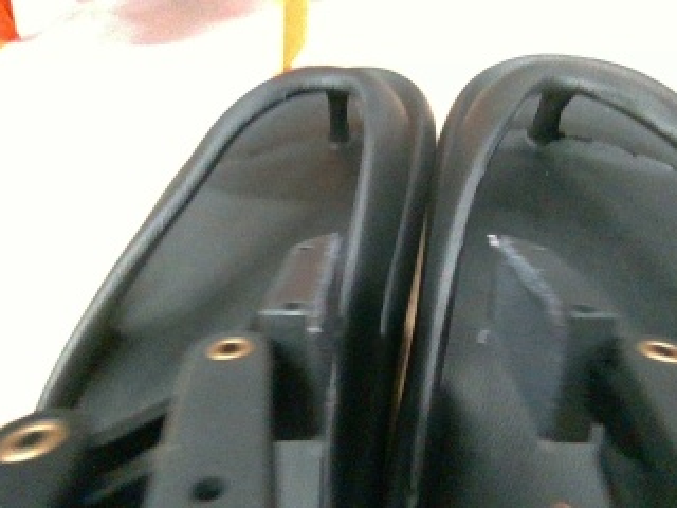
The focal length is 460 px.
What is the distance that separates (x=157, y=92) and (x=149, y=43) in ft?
0.224

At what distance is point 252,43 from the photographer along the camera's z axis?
0.313 meters

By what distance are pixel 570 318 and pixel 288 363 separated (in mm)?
46

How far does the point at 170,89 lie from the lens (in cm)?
29.3

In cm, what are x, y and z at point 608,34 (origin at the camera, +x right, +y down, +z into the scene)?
(16.2, -13.1, 26.3)

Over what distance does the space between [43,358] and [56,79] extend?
224 mm

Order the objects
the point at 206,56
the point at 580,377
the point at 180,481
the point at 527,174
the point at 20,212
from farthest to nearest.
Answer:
the point at 206,56 → the point at 20,212 → the point at 527,174 → the point at 580,377 → the point at 180,481

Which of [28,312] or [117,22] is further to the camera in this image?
[117,22]

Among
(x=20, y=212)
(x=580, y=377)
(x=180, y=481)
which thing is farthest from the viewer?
(x=20, y=212)

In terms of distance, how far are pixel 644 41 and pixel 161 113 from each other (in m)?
0.286

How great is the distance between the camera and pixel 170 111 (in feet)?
0.918

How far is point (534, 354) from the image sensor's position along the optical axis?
81 mm

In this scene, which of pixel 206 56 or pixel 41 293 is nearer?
pixel 41 293

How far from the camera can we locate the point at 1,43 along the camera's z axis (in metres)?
0.351

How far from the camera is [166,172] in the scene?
0.811ft

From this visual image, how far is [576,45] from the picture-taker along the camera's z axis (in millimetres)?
261

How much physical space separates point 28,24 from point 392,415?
44.8cm

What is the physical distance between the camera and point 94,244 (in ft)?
0.733

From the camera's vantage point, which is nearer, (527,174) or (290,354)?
(290,354)

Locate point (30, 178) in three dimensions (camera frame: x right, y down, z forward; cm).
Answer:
(-16.9, -4.1, 26.4)

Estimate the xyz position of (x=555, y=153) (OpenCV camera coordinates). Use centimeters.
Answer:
(9.9, -4.6, 20.3)

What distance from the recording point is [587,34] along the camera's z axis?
266 millimetres
